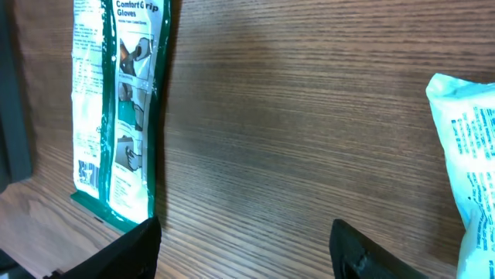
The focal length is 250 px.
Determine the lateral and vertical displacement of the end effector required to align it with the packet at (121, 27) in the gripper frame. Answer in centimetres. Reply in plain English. In the gripper's frame, pointing the fingers straight at the packet at (121, 27) calls for a shift of 11.6 centimetres to the left and 6.9 centimetres up.
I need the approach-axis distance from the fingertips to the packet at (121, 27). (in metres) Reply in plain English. The forward offset of the packet at (121, 27) from the gripper's fingertips along the gripper's axis is 0.179 metres.
